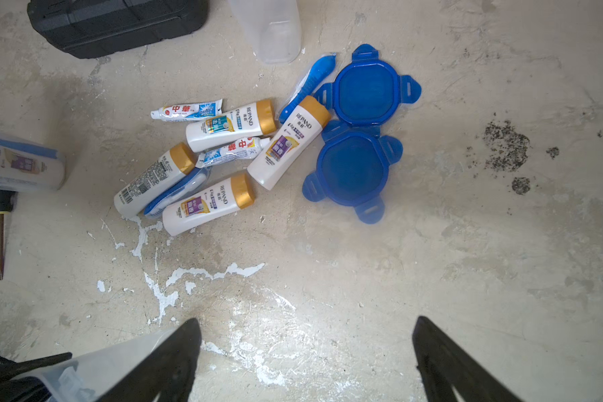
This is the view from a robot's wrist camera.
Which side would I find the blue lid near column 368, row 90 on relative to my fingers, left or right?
Right

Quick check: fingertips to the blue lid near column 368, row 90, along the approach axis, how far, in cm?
25.4 centimeters

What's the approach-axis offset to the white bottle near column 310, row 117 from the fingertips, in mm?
228 millimeters

